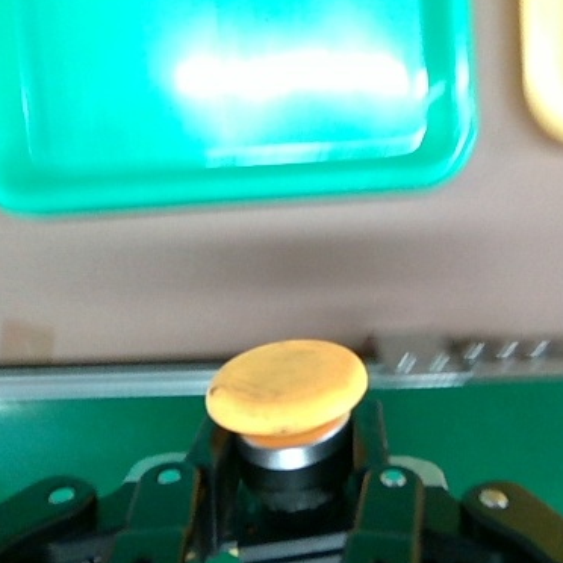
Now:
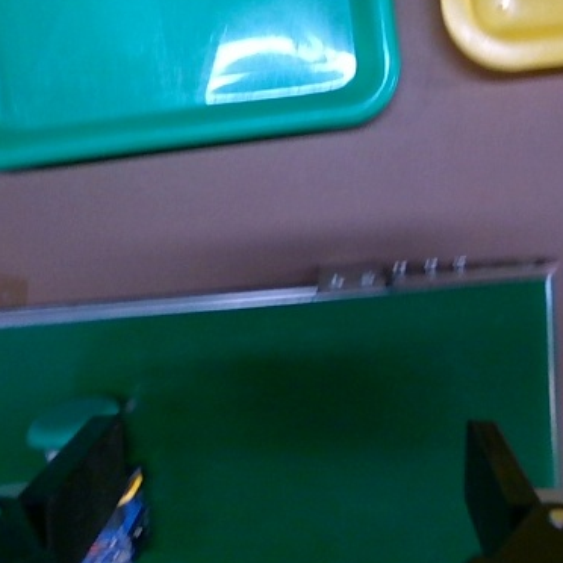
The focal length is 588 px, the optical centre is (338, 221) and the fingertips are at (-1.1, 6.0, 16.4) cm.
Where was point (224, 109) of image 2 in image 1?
[281, 167]
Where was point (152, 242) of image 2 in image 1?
[191, 300]
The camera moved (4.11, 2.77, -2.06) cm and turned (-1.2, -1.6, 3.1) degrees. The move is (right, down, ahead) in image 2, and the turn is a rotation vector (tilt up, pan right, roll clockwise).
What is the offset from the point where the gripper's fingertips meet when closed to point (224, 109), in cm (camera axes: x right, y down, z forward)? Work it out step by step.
Match in image 1: (281, 167)
Lens distortion: small
With the camera's turn undone = (281, 167) rotated by (1.2, 1.6, -3.1) degrees = (294, 157)
Shift in x = 294 - 224 = 70 px
Pixels from centre = 294 - 338 = -44 px
Depth = (focal length * move right - pixels from centre * move ahead) / shift = (588 * 4.11 - (-44) * (-2.06)) / 70 = (2416.68 - 90.64) / 70 = 2326.04 / 70 = 33.2 cm
Right of the camera = (x - centre x) * depth / focal length = (224 - 338) * 33.2 / 588 = -6.4 cm
Down from the camera = (y - centre y) * depth / focal length = (109 - 221) * 33.2 / 588 = -6.3 cm
Offset = (right, down, depth) - fingertips = (-6.4, -6.3, 33.2) - (-1.1, 6.0, 16.4) = (-5.3, -12.3, 16.8) cm
Between the fingers? no
